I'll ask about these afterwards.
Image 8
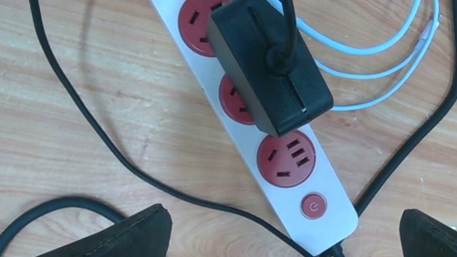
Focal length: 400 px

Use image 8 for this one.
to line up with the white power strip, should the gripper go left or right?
right
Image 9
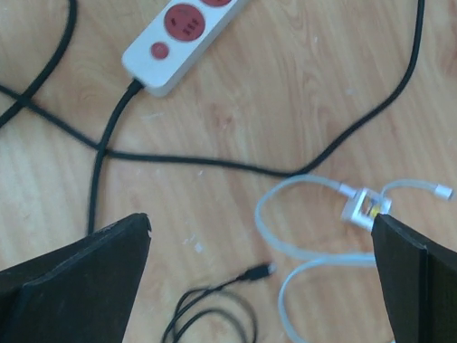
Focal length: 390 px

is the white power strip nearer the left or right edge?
left
